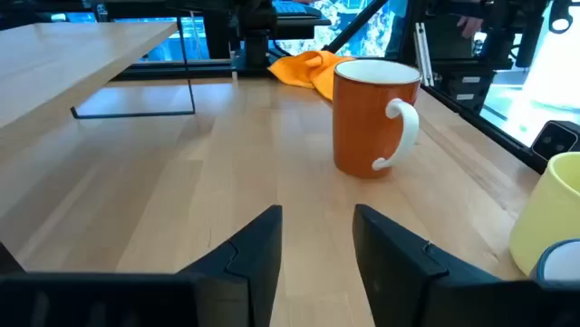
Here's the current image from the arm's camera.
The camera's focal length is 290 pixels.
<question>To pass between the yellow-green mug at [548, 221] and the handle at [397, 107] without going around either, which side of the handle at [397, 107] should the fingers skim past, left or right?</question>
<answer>right</answer>
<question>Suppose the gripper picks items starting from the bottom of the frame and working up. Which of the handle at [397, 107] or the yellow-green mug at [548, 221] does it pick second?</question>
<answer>the handle</answer>
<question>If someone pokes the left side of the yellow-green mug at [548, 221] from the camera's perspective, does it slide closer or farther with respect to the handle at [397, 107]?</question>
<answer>farther</answer>
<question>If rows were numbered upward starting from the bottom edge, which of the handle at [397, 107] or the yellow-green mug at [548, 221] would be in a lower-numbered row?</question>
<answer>the yellow-green mug</answer>
